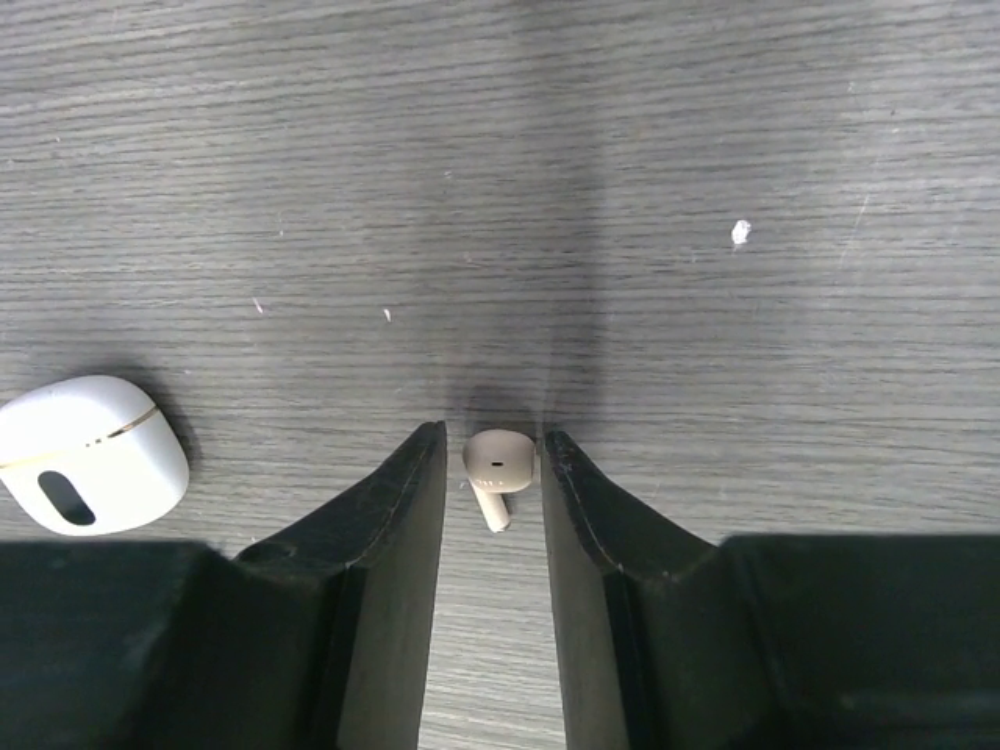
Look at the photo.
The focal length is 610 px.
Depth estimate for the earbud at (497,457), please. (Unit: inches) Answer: about 5.7 in
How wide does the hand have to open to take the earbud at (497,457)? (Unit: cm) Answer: about 1.4 cm
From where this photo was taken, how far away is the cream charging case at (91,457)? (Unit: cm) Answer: about 15.7 cm
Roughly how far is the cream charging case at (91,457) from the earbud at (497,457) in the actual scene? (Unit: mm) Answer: about 106 mm
